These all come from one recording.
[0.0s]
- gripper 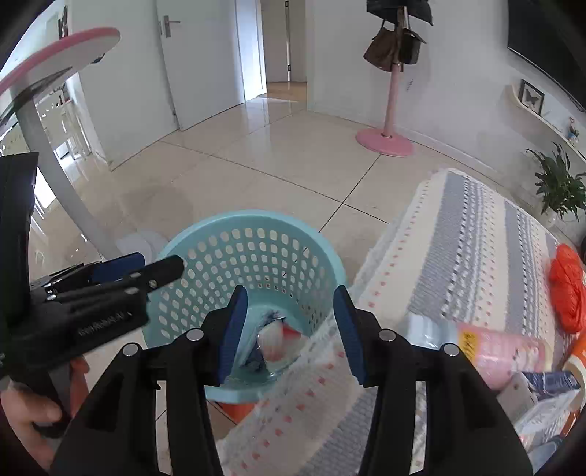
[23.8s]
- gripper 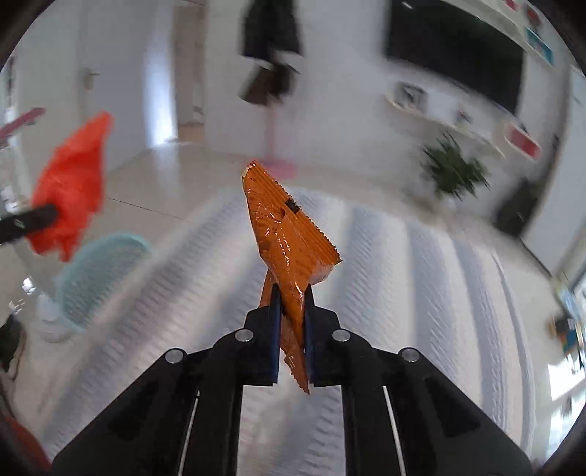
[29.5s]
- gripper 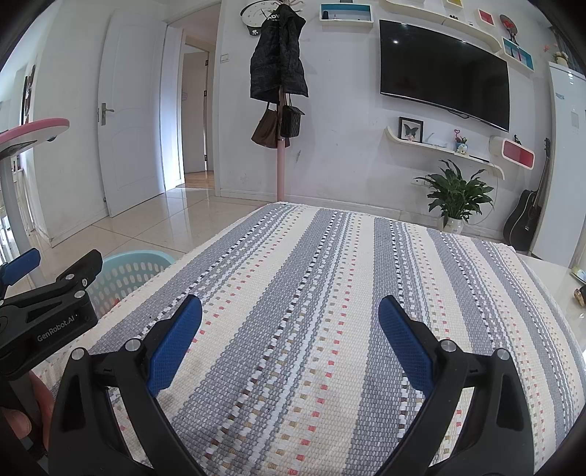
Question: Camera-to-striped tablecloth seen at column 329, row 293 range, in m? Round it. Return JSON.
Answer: {"answer_m": 0.26}

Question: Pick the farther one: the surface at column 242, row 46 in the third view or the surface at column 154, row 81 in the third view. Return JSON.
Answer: {"answer": "surface at column 154, row 81 in the third view"}

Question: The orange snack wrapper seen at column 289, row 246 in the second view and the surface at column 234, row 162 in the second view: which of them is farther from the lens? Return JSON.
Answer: {"answer": "surface at column 234, row 162 in the second view"}

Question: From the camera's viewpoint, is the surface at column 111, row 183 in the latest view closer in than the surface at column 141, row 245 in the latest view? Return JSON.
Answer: {"answer": false}

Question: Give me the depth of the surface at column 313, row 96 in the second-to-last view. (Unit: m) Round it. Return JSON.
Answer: {"answer_m": 1.35}

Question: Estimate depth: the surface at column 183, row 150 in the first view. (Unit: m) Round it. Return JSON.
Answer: {"answer_m": 1.29}

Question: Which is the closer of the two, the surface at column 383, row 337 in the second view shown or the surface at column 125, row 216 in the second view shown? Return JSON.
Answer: {"answer": "surface at column 383, row 337 in the second view shown"}

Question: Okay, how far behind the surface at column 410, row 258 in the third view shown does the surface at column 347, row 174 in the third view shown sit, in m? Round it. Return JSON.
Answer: {"answer_m": 1.26}

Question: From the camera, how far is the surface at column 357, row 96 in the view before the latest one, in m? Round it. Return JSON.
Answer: {"answer_m": 1.26}

